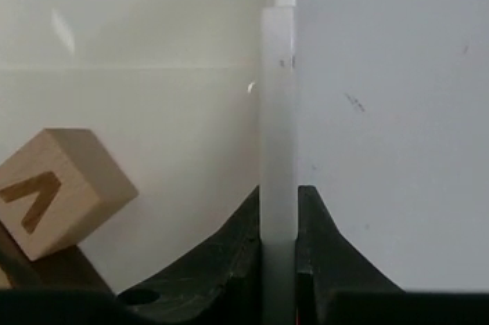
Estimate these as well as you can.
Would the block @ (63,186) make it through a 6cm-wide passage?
Yes
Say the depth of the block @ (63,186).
18.0cm from the camera.
